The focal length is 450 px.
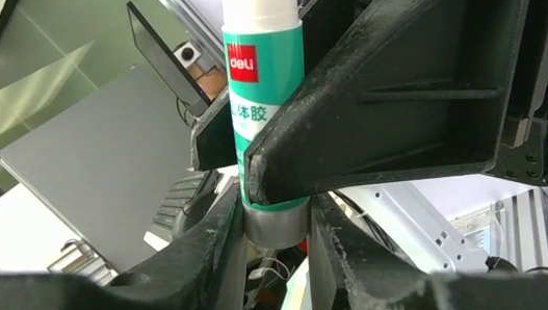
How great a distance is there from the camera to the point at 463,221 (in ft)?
2.762

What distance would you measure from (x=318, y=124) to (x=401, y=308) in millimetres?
74

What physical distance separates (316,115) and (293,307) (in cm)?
100.7

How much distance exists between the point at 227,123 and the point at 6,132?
4.545m

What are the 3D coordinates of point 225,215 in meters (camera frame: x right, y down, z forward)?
(-0.012, 0.015, 0.111)

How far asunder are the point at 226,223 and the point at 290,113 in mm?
30

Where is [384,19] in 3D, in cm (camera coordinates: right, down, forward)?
(2.8, -3.4, 11.2)

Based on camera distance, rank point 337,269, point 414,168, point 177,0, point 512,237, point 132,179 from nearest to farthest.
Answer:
1. point 337,269
2. point 414,168
3. point 512,237
4. point 177,0
5. point 132,179

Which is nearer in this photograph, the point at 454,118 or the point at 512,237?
the point at 454,118

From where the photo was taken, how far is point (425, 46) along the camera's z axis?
12.3cm

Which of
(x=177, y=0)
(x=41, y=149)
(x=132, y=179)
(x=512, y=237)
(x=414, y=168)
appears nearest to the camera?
(x=414, y=168)

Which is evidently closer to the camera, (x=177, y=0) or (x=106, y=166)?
(x=177, y=0)

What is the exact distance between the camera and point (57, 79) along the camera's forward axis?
3.392 metres

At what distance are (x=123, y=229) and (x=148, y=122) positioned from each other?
64.1cm

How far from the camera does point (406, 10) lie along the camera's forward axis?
0.362 ft

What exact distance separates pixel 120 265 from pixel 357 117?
2.202 metres

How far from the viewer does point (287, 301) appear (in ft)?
3.591

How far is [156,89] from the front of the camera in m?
2.677

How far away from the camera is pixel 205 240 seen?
0.094m

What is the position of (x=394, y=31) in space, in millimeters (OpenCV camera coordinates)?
(30, -31, 110)

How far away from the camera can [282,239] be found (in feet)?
0.406

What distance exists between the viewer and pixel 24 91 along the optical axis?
3.613 metres

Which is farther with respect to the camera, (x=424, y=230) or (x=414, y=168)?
(x=424, y=230)
